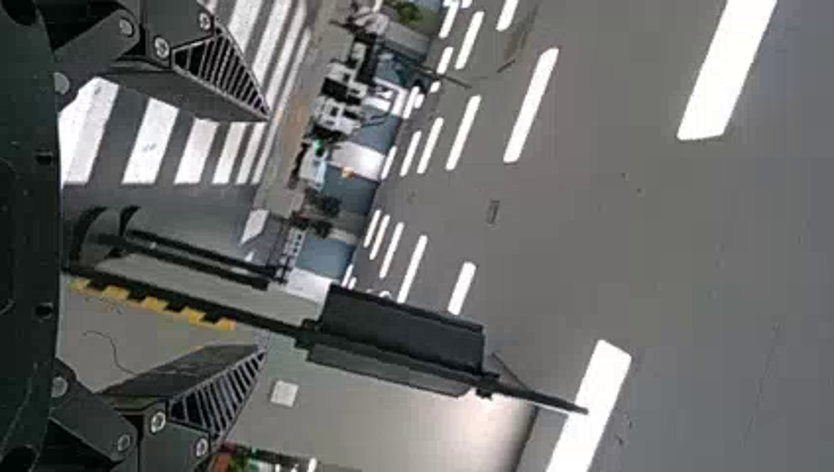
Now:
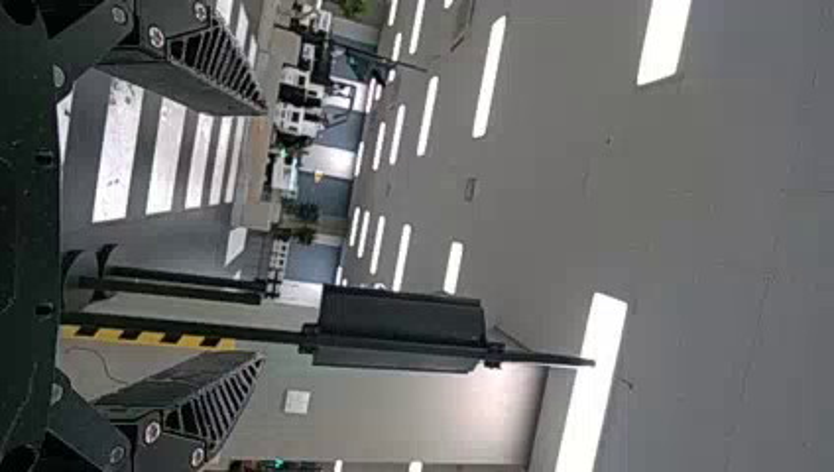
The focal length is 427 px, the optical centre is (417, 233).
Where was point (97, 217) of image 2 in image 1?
[127, 178]
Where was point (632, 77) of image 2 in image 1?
[672, 131]
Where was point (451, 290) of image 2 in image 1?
[455, 310]
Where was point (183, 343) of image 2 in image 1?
[185, 315]
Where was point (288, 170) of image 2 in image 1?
[317, 162]
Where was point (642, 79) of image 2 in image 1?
[683, 134]
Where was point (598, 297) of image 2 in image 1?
[602, 345]
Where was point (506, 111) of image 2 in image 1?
[542, 141]
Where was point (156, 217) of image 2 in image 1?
[183, 187]
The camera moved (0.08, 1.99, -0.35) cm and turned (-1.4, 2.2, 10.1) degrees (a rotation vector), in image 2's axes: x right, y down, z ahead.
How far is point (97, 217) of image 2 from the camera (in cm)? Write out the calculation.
Match in image 1: (127, 178)
Lens distortion: small
With the camera's turn undone = (127, 178) rotated by (1.4, -2.2, -10.1) degrees = (96, 221)
Disparity in y = 221 - 217 = 4 px, too small to triangulate
Depth: about 218.5 cm
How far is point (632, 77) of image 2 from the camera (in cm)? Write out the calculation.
Match in image 1: (672, 131)
Lens distortion: small
With the camera's turn undone = (672, 131) rotated by (1.4, -2.2, -10.1) degrees = (630, 81)
Disparity in y = 81 - 77 = 4 px, too small to triangulate
Depth: about 239.7 cm
